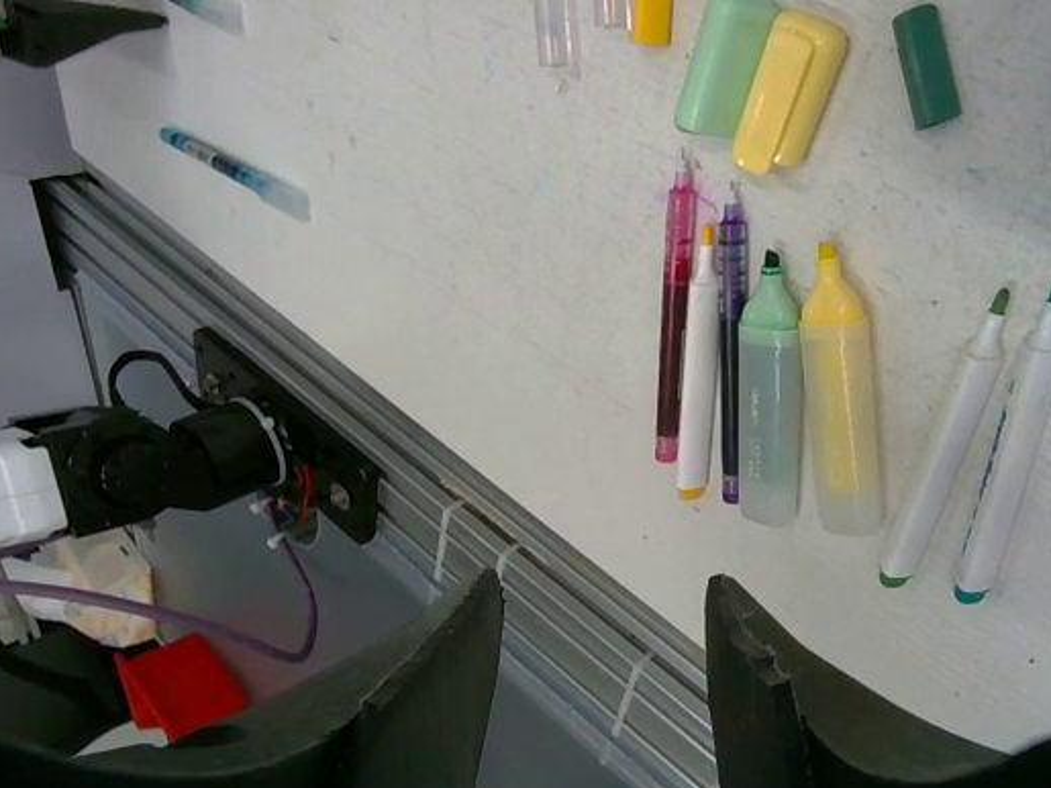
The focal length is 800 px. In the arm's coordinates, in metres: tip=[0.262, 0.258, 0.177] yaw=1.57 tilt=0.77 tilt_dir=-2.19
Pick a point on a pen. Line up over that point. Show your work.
Pen: at (982, 358)
Spot straight below the gripper: (923, 376)
Offset right in the image ≈ 0.019 m
Offset up in the image ≈ 0.012 m
Image right, in the arm's axes = (cos(yaw), sin(yaw)) = (cos(1.57), sin(1.57)) = (0.001, 1.000)
Image up, in the arm's axes = (-sin(yaw), cos(yaw)) = (-1.000, 0.001)
Move = offset right * image right + offset up * image up = 0.019 * (0.001, 1.000) + 0.012 * (-1.000, 0.001) = (-0.012, 0.019) m
Target = tip + move = (0.262, 0.258) + (-0.012, 0.019) = (0.250, 0.277) m
Distance to move = sqrt((-0.012)^2 + 0.019^2) = 0.022 m
Lined up before moving (within 0.02 m)? 0.022 >= 0.02, so no
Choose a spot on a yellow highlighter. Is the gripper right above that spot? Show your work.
Yellow highlighter: at (805, 52)
Spot straight below the gripper: (923, 376)
Offset right in the image ≈ -0.043 m
Offset up in the image ≈ 0.094 m
Image right, in the arm's axes = (cos(yaw), sin(yaw)) = (cos(1.57), sin(1.57)) = (0.001, 1.000)
Image up, in the arm's axes = (-sin(yaw), cos(yaw)) = (-1.000, 0.001)
Move = offset right * image right + offset up * image up = -0.043 * (0.001, 1.000) + 0.094 * (-1.000, 0.001) = (-0.094, -0.043) m
Target = tip + move = (0.262, 0.258) + (-0.094, -0.043) = (0.168, 0.215) m
Distance to move = sqrt((-0.094)^2 + (-0.043)^2) = 0.103 m
Lined up (within 0.02 m)? 0.103 >= 0.02, so no
